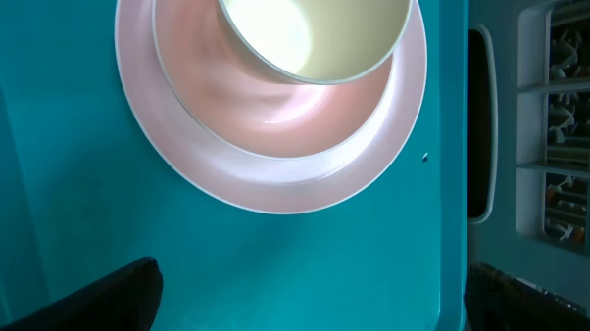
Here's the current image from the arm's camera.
right of the claw: the large teal serving tray seen at (347, 270)? -> Yep
